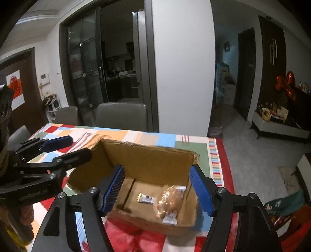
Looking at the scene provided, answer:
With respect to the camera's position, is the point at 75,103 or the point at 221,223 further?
the point at 75,103

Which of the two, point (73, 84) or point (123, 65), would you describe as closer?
point (73, 84)

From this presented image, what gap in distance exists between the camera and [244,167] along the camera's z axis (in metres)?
1.16

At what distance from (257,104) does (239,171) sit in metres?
1.43

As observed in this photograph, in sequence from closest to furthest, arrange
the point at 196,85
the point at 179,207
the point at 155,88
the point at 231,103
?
1. the point at 179,207
2. the point at 196,85
3. the point at 155,88
4. the point at 231,103

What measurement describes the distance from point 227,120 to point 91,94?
100.50 inches

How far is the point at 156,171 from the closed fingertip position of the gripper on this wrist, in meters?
0.17

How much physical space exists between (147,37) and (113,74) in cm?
269.3

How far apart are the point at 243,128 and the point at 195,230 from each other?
2339mm

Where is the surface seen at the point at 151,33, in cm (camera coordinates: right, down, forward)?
(-6.0, -99.4, 88.6)

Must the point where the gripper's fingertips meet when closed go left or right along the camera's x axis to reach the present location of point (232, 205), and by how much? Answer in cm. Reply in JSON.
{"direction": "right", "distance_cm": 4.9}

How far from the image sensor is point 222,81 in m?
2.87

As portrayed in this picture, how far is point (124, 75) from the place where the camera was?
300.0 centimetres

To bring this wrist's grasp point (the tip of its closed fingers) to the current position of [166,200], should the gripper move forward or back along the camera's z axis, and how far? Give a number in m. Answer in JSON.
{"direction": "forward", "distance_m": 0.126}

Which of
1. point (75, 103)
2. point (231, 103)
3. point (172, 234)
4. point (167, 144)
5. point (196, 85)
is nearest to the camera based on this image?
point (172, 234)

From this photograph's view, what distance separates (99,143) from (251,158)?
176.8 centimetres

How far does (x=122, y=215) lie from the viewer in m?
0.14

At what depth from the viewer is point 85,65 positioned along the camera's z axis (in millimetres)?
1304

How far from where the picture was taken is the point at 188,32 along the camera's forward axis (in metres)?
0.81

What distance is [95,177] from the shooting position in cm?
25.8

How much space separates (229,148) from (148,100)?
1292 millimetres

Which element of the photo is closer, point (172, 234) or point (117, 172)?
point (117, 172)

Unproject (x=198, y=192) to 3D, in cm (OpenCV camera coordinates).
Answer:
(3.6, 5.1, 9.0)

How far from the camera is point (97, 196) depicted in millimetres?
70

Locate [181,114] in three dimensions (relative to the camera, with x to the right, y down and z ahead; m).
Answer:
(0.274, -0.219, 1.324)

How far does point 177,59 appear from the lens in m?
1.00

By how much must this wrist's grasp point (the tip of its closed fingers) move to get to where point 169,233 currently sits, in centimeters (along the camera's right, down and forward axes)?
(2.2, 15.2, 3.9)
